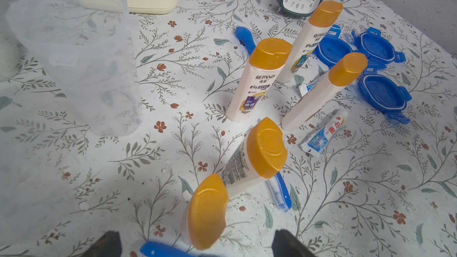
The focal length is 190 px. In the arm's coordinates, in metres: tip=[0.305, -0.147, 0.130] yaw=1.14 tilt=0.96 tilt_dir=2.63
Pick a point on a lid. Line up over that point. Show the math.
Lid: at (212, 229)
Going straight down, the gripper lands at: (189, 239)
Error right in the image ≈ 0.010 m
Error up in the image ≈ 0.005 m
Image right, in the arm's axes = (cos(yaw), sin(yaw)) = (cos(1.14), sin(1.14)) = (0.418, 0.909)
Image up, in the arm's axes = (-sin(yaw), cos(yaw)) = (-0.909, 0.418)
Move = error right × image right + error up × image up = 0.010 × (0.418, 0.909) + 0.005 × (-0.909, 0.418) = (0.000, 0.011) m
Target = tip + move = (0.305, -0.147) + (0.000, 0.011) = (0.305, -0.136) m
Length of the move = √(0.000² + 0.011²) = 0.011 m
Lined up already (within 0.02 m)? 0.011 < 0.02, so yes
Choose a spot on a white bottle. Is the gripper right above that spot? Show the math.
White bottle: at (269, 56)
Going straight down, the gripper lands at: (189, 239)
Error right in the image ≈ 0.066 m
Error up in the image ≈ 0.146 m
Image right, in the arm's axes = (cos(yaw), sin(yaw)) = (cos(1.14), sin(1.14)) = (0.418, 0.909)
Image up, in the arm's axes = (-sin(yaw), cos(yaw)) = (-0.909, 0.418)
Move = error right × image right + error up × image up = 0.066 × (0.418, 0.909) + 0.146 × (-0.909, 0.418) = (-0.105, 0.121) m
Target = tip + move = (0.305, -0.147) + (-0.105, 0.121) = (0.200, -0.026) m
Length of the move = √((-0.105)² + 0.121²) = 0.160 m
Lined up (within 0.02 m)? 0.160 ≥ 0.02, so no
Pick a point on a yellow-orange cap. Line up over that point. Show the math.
Yellow-orange cap: at (266, 149)
Going straight down, the gripper lands at: (189, 239)
Error right in the image ≈ 0.046 m
Error up in the image ≈ 0.052 m
Image right, in the arm's axes = (cos(yaw), sin(yaw)) = (cos(1.14), sin(1.14)) = (0.418, 0.909)
Image up, in the arm's axes = (-sin(yaw), cos(yaw)) = (-0.909, 0.418)
Move = error right × image right + error up × image up = 0.046 × (0.418, 0.909) + 0.052 × (-0.909, 0.418) = (-0.028, 0.064) m
Target = tip + move = (0.305, -0.147) + (-0.028, 0.064) = (0.277, -0.083) m
Length of the move = √((-0.028)² + 0.064²) = 0.070 m
Lined up already (within 0.02 m)? 0.070 ≥ 0.02, so no
